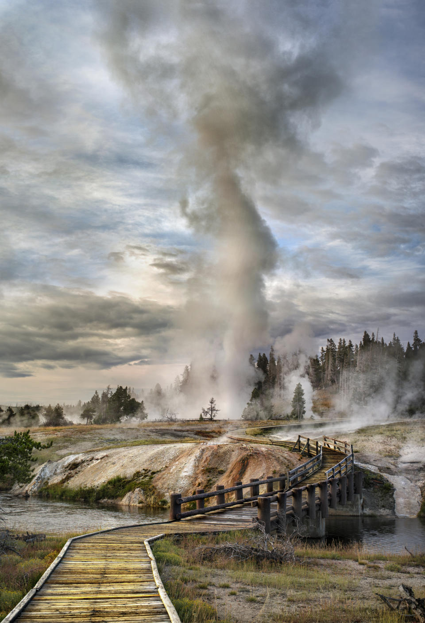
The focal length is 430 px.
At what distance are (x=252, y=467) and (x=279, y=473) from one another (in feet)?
7.46

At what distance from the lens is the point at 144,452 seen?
4322cm

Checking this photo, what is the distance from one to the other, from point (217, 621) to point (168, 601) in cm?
164

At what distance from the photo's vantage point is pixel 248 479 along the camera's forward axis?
33469 mm

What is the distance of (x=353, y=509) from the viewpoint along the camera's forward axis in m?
36.4

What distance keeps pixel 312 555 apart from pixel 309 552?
1.37ft

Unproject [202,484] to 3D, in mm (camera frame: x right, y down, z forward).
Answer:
(-799, 13890, 34562)

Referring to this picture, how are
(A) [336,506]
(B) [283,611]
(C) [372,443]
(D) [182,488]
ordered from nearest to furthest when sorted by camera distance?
(B) [283,611]
(A) [336,506]
(D) [182,488]
(C) [372,443]

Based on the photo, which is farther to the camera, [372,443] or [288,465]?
[372,443]

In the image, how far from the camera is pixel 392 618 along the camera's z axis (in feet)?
30.2

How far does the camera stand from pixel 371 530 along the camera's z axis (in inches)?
1139

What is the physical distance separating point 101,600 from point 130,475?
109 feet

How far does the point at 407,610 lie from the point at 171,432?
65942 millimetres

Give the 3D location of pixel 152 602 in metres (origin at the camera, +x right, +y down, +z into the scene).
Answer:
(-1.08, 5.24, 7.77)

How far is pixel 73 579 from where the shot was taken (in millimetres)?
9008

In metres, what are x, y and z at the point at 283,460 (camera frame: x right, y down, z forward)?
(6.10, 12.72, 36.72)

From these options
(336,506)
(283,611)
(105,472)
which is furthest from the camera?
(105,472)

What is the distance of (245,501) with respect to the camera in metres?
20.8

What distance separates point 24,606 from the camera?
7277 mm

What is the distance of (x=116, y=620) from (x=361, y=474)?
1341 inches

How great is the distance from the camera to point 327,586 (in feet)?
39.7

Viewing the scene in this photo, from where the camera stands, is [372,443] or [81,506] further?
[372,443]

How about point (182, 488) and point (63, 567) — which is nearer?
point (63, 567)
